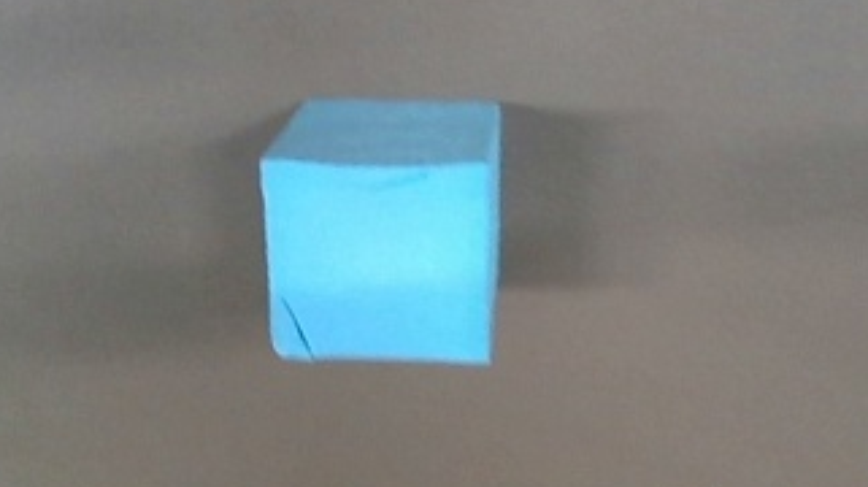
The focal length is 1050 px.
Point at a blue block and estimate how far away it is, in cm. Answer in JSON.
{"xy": [379, 188], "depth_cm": 27.1}
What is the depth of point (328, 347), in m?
0.28
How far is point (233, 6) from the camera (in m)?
0.32
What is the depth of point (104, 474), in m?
0.37
